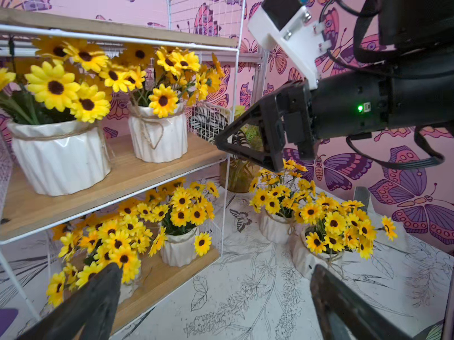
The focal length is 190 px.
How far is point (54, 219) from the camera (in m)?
0.200
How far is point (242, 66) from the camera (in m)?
0.782
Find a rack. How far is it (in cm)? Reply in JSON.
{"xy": [12, 213], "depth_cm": 20.1}
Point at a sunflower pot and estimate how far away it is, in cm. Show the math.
Position in the image: (59, 151)
Opposite edges: (58, 123), (60, 195)
Apparent span = √((60 − 58)² + (195 − 123)²) = 72 px
Actual span ≈ 7.9 cm
Depth = focal length × actual span / apparent span = 190 × 7.9 / 72 = 20.8 cm
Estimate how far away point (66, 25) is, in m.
0.155
